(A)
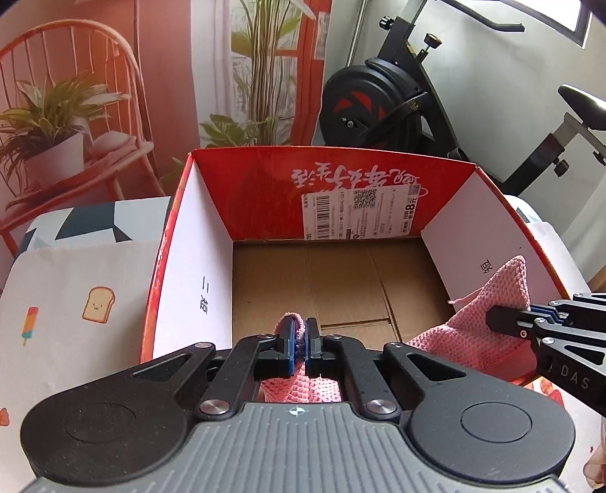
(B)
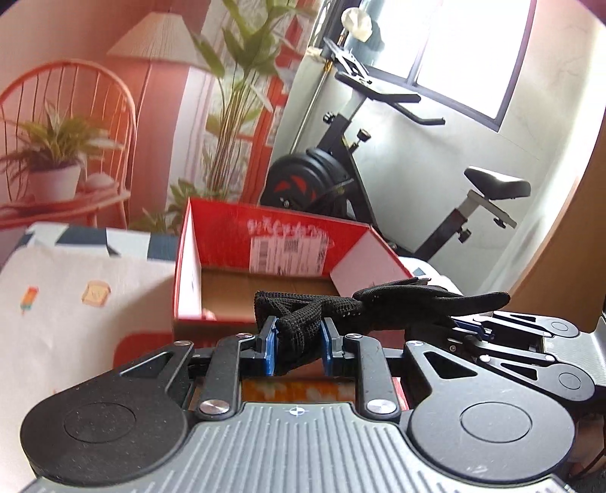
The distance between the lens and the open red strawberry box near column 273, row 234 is 43.8 centimetres.
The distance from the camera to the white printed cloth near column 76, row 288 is 32.0 centimetres.
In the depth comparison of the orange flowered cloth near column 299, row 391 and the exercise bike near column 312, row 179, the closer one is the orange flowered cloth.
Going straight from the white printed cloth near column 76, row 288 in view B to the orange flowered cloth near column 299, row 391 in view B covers 34.4 centimetres.
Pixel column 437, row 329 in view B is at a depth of 17.7 centimetres.
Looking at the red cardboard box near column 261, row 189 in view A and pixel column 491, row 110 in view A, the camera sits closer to the red cardboard box near column 261, row 189 in view A.
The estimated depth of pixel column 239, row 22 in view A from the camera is 44.4 centimetres.
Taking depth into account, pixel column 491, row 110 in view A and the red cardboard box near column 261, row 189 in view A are 102.2 centimetres apart.
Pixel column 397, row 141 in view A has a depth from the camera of 89.2 centimetres.
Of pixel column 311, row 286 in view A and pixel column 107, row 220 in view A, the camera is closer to pixel column 311, row 286 in view A.
